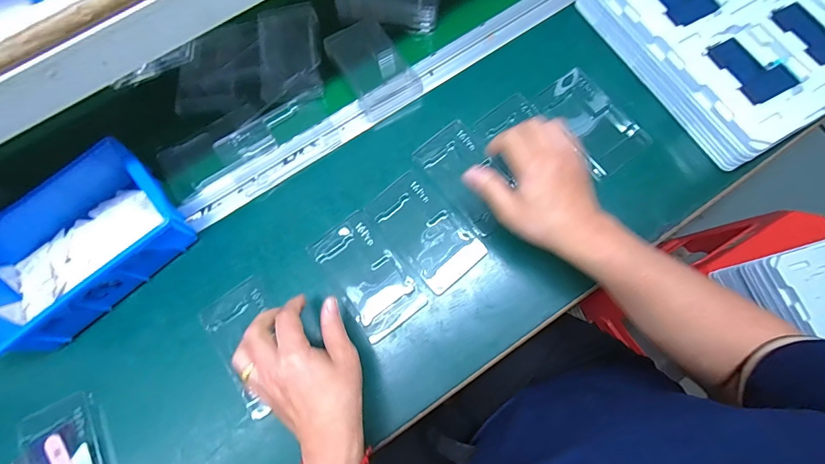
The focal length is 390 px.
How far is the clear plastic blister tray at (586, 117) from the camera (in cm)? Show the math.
Edge pixels: (558, 78), (627, 163)
True size ≈ 12.9 cm
Apparent size = √((627 − 558)² + (163 − 78)²) = 109 px
Depth = focal length × true size ÷ apparent size = 390 × 12.9 ÷ 109 = 46.2 cm
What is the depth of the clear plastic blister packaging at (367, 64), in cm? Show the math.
Edge pixels: (347, 27), (399, 110)
True size ≈ 12.2 cm
Apparent size = √((399 − 347)² + (110 − 27)²) = 98 px
Depth = focal length × true size ÷ apparent size = 390 × 12.2 ÷ 98 = 48.6 cm
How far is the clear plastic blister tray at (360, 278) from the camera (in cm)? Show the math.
Edge pixels: (330, 229), (402, 324)
True size ≈ 12.6 cm
Apparent size = √((402 − 330)² + (324 − 229)²) = 119 px
Depth = focal length × true size ÷ apparent size = 390 × 12.6 ÷ 119 = 41.3 cm
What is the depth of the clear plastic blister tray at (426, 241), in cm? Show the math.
Edge pixels: (386, 188), (466, 275)
True size ≈ 12.9 cm
Apparent size = √((466 − 386)² + (275 − 188)²) = 118 px
Depth = focal length × true size ÷ apparent size = 390 × 12.9 ÷ 118 = 42.6 cm
